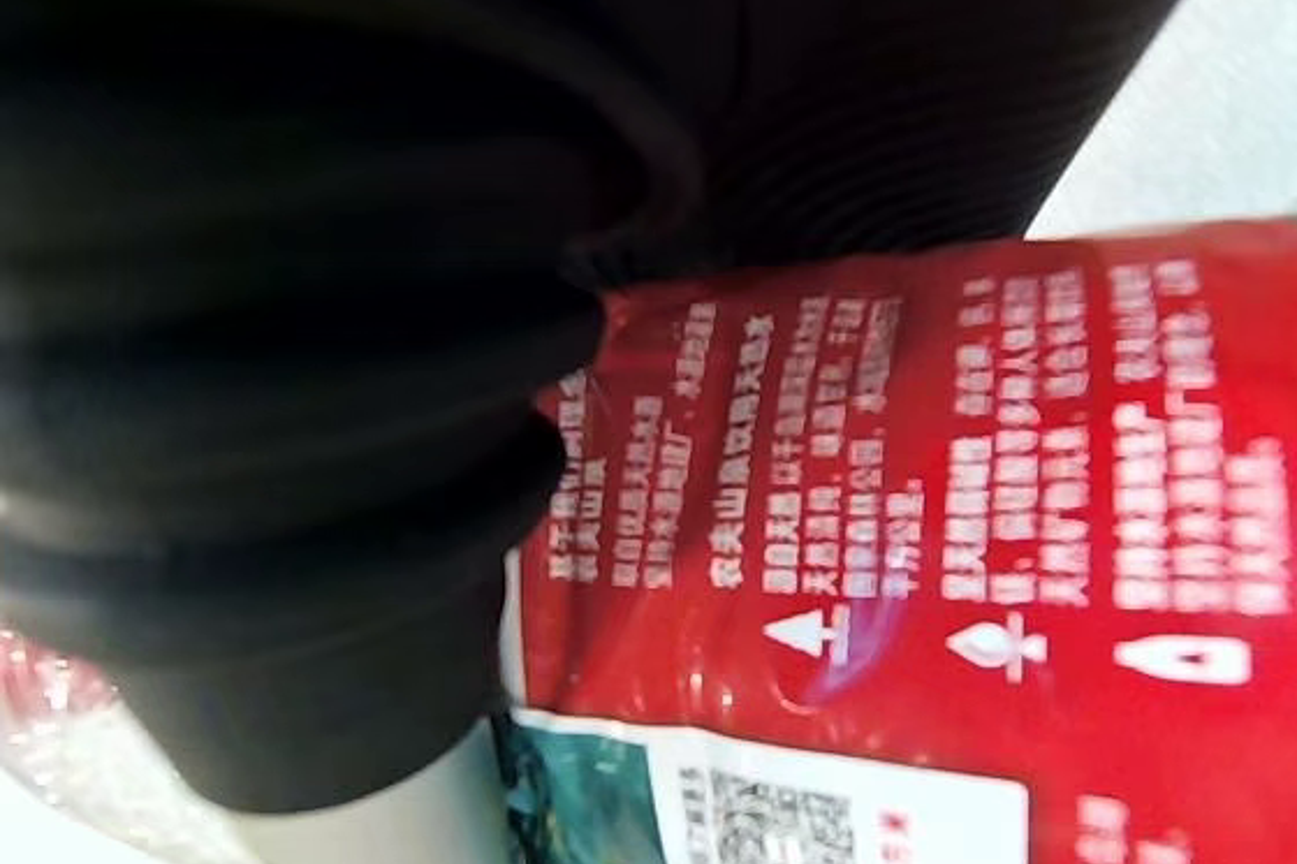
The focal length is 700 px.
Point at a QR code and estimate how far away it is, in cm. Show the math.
Pixel: (783, 841)
Opposite edges: (714, 830), (856, 860)
Span in pixels = √((856 - 714)² + (860 - 830)²) = 145 px
Actual span ≈ 1.3 cm
Depth = focal length · actual span / span in pixels = 700 · 1.3 / 145 = 6.3 cm
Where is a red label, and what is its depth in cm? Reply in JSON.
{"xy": [1027, 513], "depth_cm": 5.9}
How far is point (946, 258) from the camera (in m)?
0.070
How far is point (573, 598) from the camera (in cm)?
7.0
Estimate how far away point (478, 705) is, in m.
0.067
